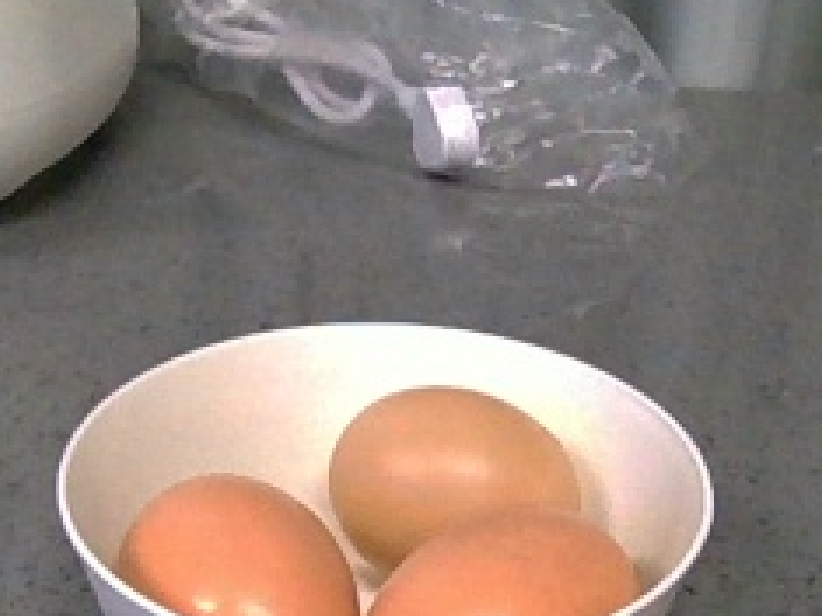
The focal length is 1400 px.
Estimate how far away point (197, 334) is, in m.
0.412
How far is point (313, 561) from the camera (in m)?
0.244
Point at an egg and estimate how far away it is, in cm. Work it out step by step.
Position in the image: (229, 551)
Edge pixels: (133, 519), (356, 593)
Apparent span = sqrt((356 - 133)**2 + (593 - 519)**2) = 235 px
Real span ~ 4.3 cm
Depth = focal length * real span / apparent span = 1400 * 4.3 / 235 = 25.6 cm
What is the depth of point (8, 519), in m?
0.323
